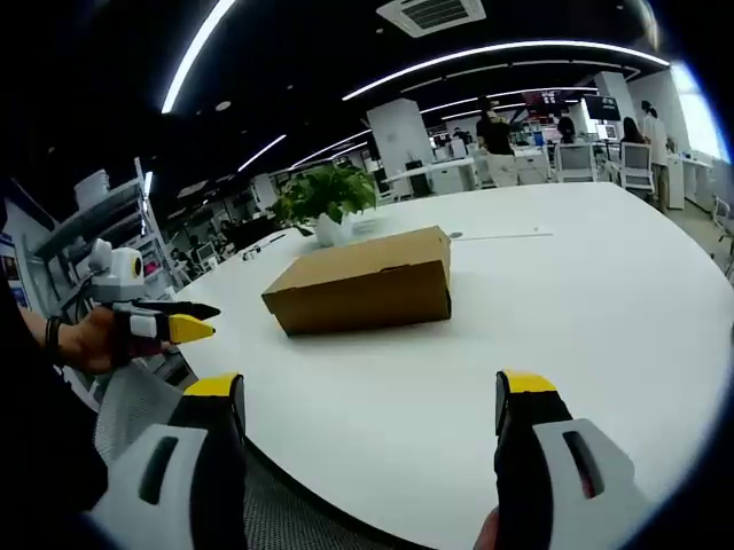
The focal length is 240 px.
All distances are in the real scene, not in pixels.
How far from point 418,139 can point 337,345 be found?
5.91 meters

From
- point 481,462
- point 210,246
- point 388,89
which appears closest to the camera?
point 481,462

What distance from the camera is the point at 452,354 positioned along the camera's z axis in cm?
26.1

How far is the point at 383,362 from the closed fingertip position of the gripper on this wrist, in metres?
0.17

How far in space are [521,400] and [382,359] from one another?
0.24 metres

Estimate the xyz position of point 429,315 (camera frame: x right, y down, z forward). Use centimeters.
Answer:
(8.6, 6.2, 32.6)

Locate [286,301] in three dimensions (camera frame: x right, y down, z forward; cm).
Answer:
(-13.3, 5.1, 37.7)

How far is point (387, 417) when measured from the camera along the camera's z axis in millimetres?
211

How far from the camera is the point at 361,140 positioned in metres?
5.38

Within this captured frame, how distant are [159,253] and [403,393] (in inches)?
96.63

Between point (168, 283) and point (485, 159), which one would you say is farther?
point (485, 159)

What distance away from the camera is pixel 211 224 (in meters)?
4.99

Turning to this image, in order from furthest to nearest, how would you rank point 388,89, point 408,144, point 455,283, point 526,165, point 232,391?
point 408,144
point 388,89
point 526,165
point 455,283
point 232,391

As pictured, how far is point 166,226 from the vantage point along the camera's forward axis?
4497mm

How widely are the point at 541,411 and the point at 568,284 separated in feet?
1.07

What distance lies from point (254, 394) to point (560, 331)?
16.34 inches

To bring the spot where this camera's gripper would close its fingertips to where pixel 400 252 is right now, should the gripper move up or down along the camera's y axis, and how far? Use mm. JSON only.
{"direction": "up", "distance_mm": 82}

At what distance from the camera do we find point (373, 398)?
24.0 centimetres

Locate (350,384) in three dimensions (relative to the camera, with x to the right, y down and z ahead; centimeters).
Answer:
(-2.1, 13.7, 26.9)

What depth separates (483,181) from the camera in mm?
2690

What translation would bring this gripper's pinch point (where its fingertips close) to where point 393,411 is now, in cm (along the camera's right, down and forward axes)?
(1.5, 8.9, 8.8)

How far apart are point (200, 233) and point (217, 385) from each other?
21.284 ft

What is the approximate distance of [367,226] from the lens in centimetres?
96.9

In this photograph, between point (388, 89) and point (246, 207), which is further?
point (246, 207)

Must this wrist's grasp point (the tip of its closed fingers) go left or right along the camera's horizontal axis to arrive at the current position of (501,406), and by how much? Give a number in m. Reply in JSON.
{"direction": "right", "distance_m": 0.041}

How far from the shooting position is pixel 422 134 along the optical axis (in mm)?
5125

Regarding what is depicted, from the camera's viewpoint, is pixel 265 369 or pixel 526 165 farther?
pixel 526 165
